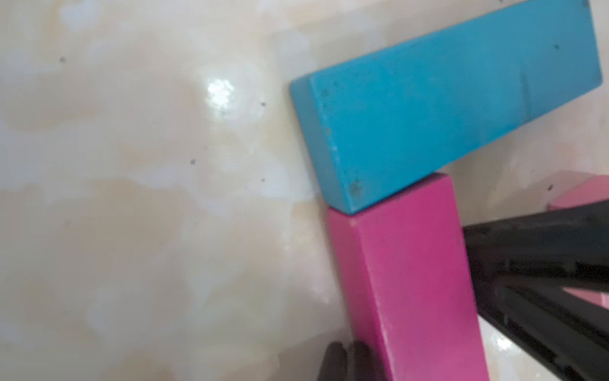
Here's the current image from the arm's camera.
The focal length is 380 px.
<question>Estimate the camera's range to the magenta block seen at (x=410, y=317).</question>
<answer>Approximately 86 mm.</answer>
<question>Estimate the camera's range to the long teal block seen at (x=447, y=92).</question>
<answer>Approximately 86 mm.</answer>
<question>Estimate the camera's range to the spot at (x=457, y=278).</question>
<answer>Approximately 89 mm.</answer>
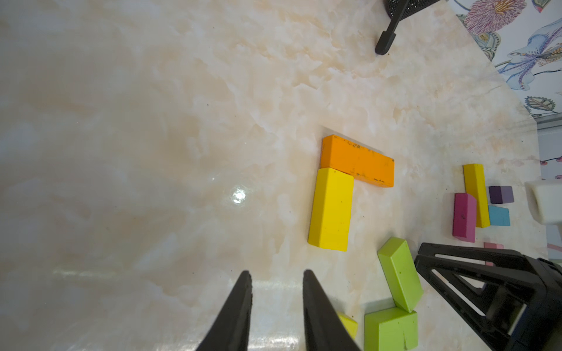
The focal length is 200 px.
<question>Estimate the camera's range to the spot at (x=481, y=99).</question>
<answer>Approximately 379 mm.</answer>
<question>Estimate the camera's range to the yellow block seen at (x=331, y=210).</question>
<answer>Approximately 158 mm.</answer>
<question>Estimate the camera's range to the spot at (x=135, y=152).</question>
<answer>Approximately 113 mm.</answer>
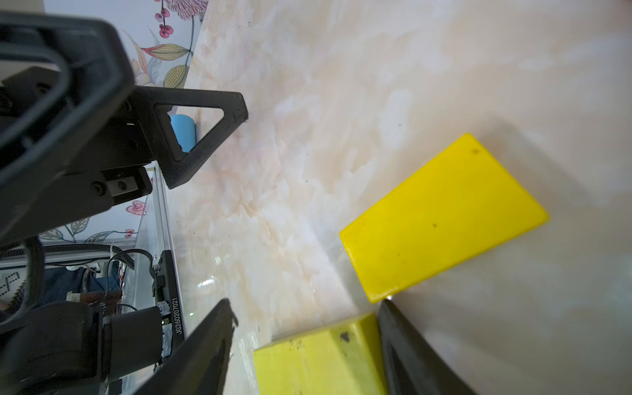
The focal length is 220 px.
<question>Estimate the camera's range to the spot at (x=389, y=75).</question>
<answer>Approximately 103 mm.</answer>
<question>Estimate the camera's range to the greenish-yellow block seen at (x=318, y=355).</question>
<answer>Approximately 102 mm.</answer>
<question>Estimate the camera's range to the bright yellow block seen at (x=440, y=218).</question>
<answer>Approximately 71 mm.</answer>
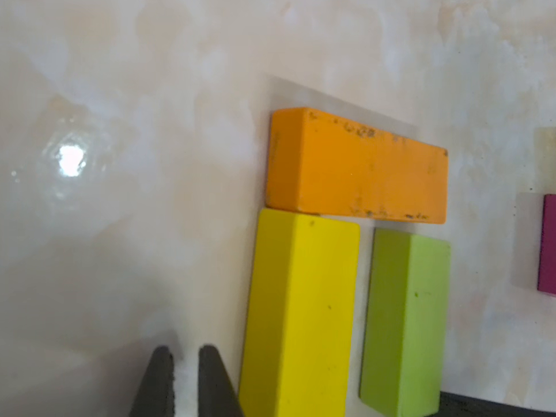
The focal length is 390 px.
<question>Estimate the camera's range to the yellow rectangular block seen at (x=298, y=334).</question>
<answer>Approximately 114 mm.</answer>
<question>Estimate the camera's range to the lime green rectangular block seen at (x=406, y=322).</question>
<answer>Approximately 155 mm.</answer>
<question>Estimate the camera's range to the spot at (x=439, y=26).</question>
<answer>Approximately 195 mm.</answer>
